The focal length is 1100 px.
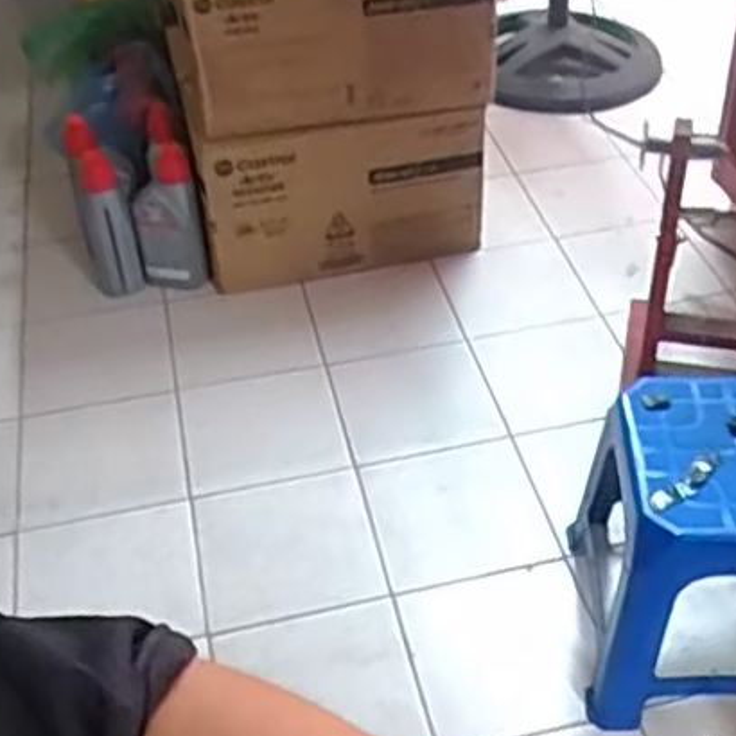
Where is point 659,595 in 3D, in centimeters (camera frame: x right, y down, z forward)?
(26.9, 20.9, 100.7)

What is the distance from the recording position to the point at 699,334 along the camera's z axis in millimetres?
1461

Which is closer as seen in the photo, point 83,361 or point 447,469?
point 447,469

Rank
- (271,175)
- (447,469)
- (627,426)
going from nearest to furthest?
(627,426), (447,469), (271,175)

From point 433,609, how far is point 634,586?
1.023 feet

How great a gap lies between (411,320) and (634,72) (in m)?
0.96

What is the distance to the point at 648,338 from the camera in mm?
1456

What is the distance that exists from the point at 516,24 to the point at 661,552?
1.77 metres

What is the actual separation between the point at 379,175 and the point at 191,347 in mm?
379

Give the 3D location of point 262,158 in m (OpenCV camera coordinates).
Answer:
(-0.151, -0.301, 1.596)

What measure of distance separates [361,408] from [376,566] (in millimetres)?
272

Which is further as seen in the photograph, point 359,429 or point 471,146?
point 471,146

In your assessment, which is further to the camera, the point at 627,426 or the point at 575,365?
the point at 575,365

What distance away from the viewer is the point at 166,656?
0.32m

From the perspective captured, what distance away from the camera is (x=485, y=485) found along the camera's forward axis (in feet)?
4.61

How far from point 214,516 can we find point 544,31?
4.430 feet

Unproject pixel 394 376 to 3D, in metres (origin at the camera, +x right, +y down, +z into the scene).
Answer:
(0.037, 0.011, 1.556)

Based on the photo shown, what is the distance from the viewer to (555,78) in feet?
7.27

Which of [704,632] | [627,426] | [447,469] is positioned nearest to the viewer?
[627,426]

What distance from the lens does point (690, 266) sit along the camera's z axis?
167.2cm

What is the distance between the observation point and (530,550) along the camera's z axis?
50.94 inches

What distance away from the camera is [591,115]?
88.08 inches

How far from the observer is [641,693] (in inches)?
42.16
